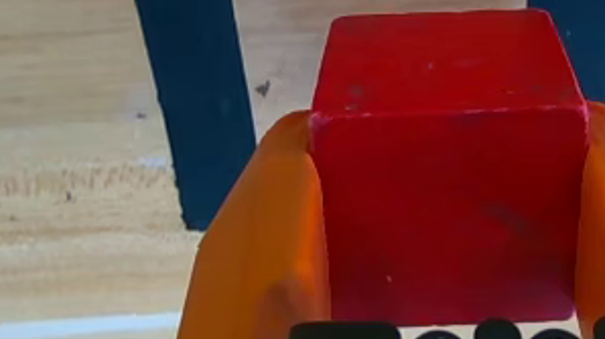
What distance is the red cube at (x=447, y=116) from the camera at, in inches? 4.4 in
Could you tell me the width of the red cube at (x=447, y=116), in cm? 3.9 cm
